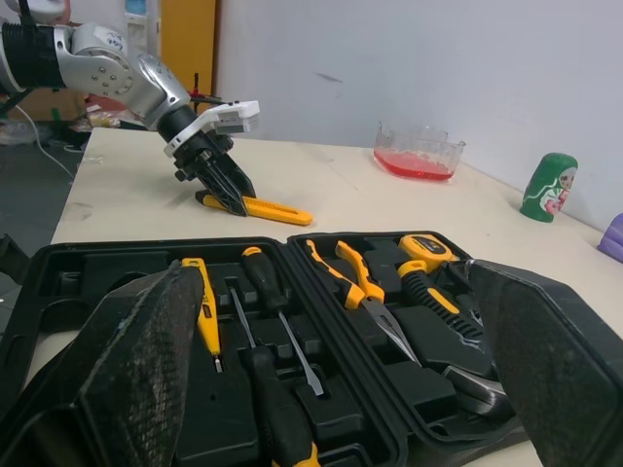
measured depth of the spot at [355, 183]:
648 mm
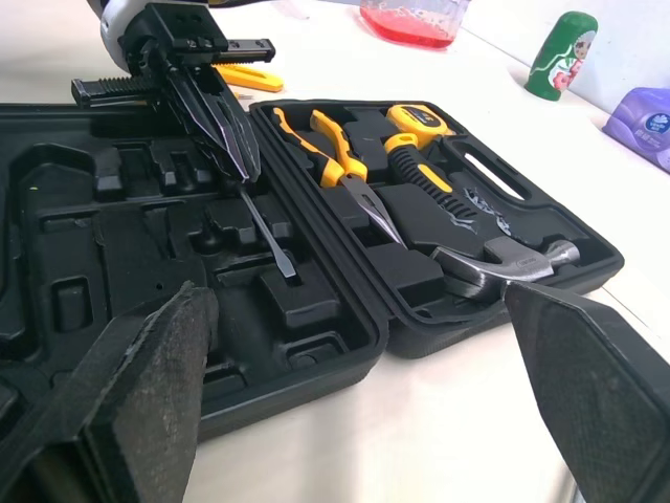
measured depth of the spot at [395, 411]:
180 mm
